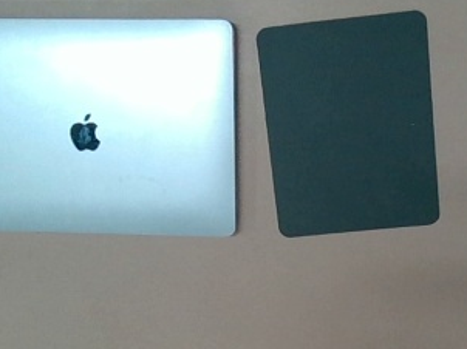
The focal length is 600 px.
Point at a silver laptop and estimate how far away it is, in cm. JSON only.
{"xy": [84, 125], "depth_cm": 59.4}
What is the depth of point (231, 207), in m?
0.607
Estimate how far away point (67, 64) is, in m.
0.582
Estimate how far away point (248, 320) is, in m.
0.640
